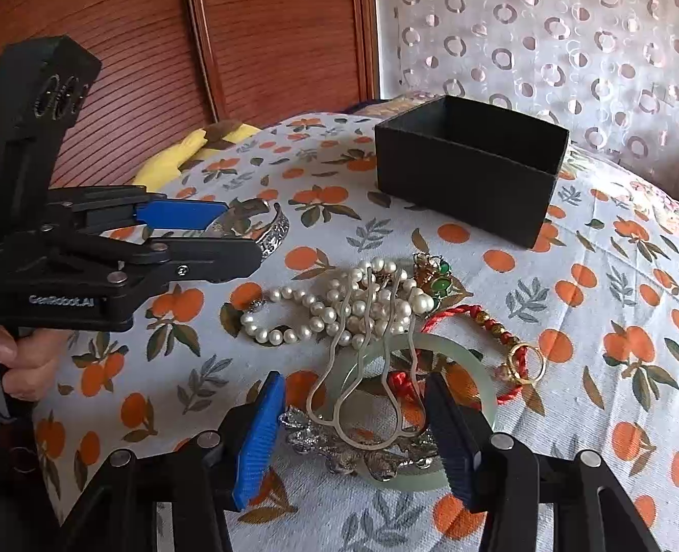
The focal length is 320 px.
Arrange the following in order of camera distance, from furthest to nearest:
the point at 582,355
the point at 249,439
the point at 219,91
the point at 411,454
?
1. the point at 219,91
2. the point at 582,355
3. the point at 411,454
4. the point at 249,439

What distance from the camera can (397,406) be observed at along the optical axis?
4.74 inches

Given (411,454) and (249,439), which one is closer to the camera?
(249,439)

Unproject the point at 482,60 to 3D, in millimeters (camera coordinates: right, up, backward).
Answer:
(871, 1393, -1493)

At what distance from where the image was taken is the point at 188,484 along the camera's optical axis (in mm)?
54

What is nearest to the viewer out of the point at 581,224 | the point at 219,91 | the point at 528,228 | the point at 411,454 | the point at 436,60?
the point at 411,454

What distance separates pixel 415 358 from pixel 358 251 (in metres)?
0.083

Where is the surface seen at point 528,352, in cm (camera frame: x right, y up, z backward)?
(9.3, -3.6, -13.2)

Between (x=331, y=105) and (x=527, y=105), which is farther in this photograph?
(x=527, y=105)

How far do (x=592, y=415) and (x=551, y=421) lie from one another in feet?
0.082

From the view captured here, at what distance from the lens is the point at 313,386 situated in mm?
137

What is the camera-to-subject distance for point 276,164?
308 mm

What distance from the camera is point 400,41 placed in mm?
1729

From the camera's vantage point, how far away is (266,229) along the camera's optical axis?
0.494 ft

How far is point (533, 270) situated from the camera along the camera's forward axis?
0.169 meters

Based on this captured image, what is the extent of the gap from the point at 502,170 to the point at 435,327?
0.101 m

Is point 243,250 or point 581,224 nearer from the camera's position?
point 243,250

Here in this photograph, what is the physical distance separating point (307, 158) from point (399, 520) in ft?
1.015

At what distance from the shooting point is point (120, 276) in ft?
0.273

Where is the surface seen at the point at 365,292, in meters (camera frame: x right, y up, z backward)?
(0.013, -0.009, -0.161)

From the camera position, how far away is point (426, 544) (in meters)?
0.082

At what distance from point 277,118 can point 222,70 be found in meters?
0.279

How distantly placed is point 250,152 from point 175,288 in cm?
21.5
